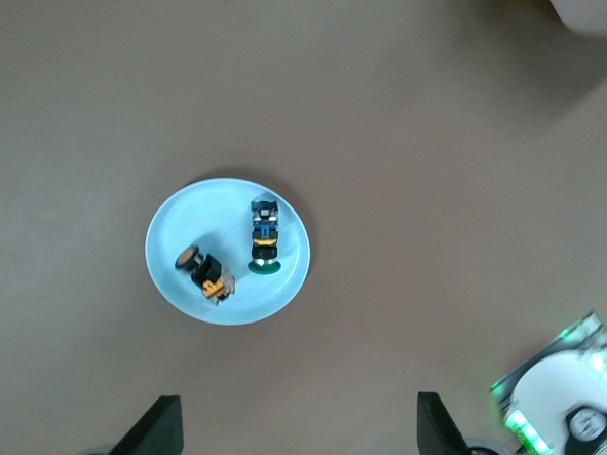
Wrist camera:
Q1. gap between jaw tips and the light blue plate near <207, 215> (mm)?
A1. 327

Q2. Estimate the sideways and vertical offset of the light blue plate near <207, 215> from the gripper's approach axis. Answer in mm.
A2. left by 124, then up by 77

